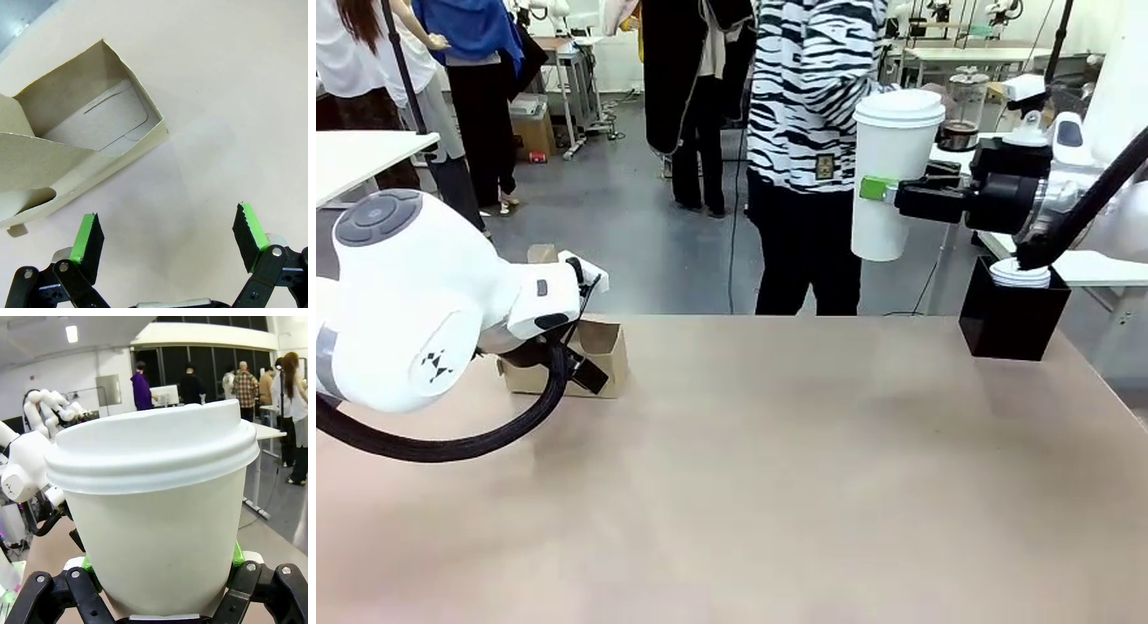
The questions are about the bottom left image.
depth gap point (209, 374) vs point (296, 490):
3.75 metres
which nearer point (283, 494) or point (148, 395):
Point (283, 494)
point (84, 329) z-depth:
3.69 metres
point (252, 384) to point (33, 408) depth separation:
2.10 metres
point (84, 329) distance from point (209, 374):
3.90 metres
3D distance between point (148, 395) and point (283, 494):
2.85 metres
